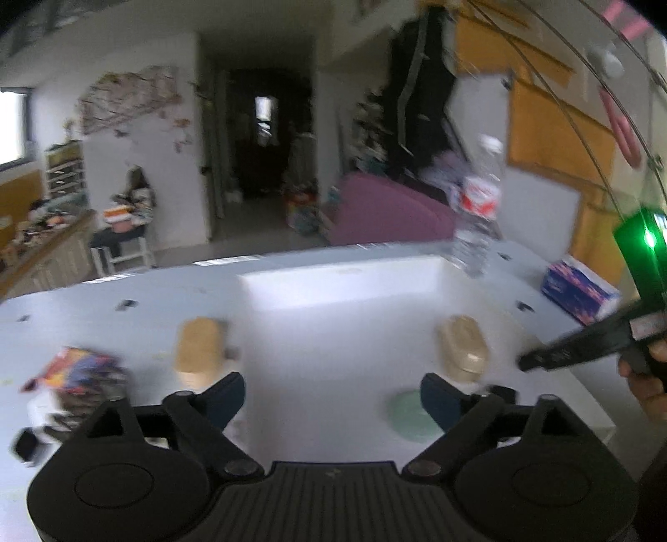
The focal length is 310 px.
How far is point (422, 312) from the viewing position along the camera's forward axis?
1.250 feet

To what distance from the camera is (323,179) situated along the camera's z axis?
2635 millimetres

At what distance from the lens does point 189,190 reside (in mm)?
2346

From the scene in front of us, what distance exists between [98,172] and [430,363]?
2988 millimetres

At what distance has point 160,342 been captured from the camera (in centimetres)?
32.5

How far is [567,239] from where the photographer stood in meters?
0.486

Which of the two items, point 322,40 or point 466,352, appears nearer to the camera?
point 466,352

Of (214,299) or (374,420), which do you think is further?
(214,299)

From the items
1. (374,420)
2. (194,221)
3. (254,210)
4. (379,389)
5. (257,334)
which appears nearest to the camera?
(374,420)

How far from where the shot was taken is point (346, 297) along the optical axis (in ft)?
1.309

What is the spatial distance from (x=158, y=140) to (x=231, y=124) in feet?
5.991

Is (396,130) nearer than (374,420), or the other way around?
(374,420)

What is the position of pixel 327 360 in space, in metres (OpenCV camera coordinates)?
(-0.005, 0.055, 0.306)

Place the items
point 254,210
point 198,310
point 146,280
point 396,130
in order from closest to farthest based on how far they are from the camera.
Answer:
point 198,310 < point 146,280 < point 396,130 < point 254,210

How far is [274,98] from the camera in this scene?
11.449 feet

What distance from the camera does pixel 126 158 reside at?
6.598 feet

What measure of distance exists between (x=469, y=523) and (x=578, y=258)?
660mm

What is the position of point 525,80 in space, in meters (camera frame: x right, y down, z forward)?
(0.442, -0.513, 0.469)

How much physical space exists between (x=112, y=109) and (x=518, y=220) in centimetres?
292.0

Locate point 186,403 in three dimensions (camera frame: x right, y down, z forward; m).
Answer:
(-0.046, 0.031, 0.088)

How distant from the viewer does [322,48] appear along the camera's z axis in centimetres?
186.5

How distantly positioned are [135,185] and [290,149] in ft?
8.985

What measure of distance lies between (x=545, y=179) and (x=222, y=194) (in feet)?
11.821
